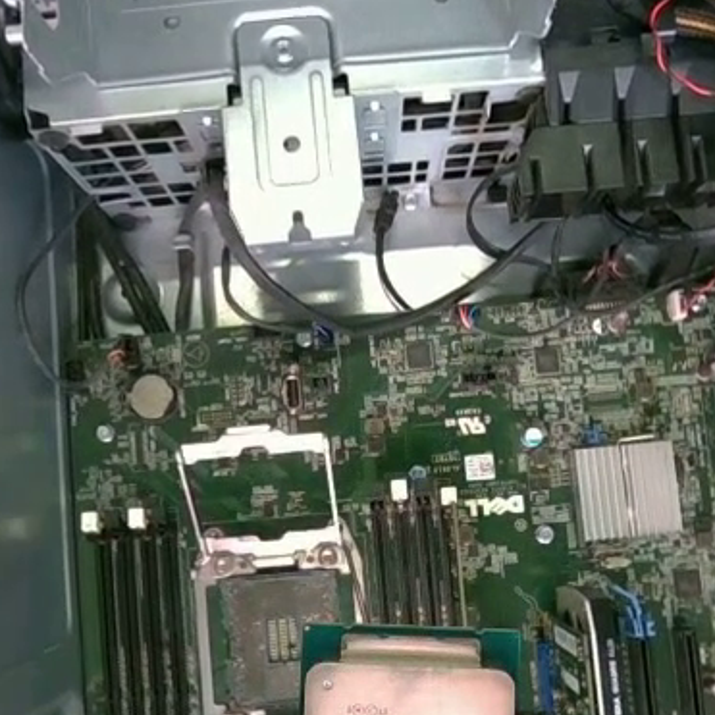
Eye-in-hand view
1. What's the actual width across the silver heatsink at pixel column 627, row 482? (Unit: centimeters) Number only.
4.4
